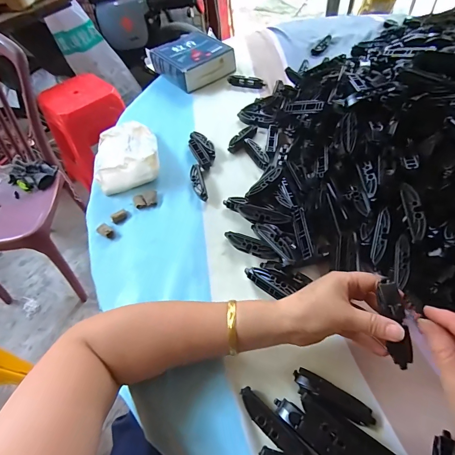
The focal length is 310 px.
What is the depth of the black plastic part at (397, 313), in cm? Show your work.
Endpoints: (385, 278), (403, 369)
True size ≈ 8.6 cm
Size in the image = √((403 − 385)² + (369 − 278)²) = 93 px
Depth = focal length × true size ÷ size in the image = 310 × 8.6 ÷ 93 = 28.7 cm
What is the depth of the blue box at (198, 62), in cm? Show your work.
Endpoints: (159, 74), (227, 44)
True size ≈ 16.9 cm
Size in the image = √((227 − 159)² + (74 − 44)²) = 74 px
Depth = focal length × true size ÷ size in the image = 310 × 16.9 ÷ 74 = 70.8 cm
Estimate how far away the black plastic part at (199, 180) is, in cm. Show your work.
Endpoints: (195, 164), (203, 201)
True size ≈ 6.1 cm
Size in the image = √((203 − 195)² + (201 − 164)²) = 38 px
Depth = focal length × true size ÷ size in the image = 310 × 6.1 ÷ 38 = 49.8 cm
